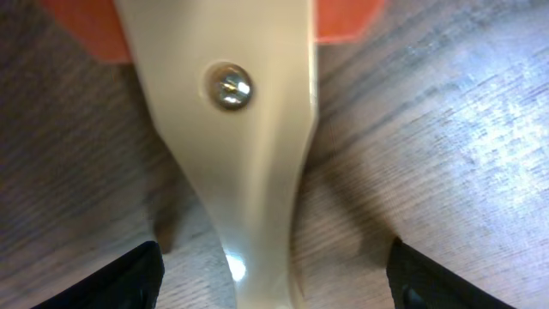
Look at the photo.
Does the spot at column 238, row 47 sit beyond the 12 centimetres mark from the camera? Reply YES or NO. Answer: NO
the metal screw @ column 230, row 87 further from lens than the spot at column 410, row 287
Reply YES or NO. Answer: NO
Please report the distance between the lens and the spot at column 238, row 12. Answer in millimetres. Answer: approx. 48 millimetres
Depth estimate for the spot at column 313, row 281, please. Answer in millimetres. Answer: approx. 104 millimetres
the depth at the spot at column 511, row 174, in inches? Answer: approx. 3.1 inches
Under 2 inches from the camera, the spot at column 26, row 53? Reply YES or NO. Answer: NO
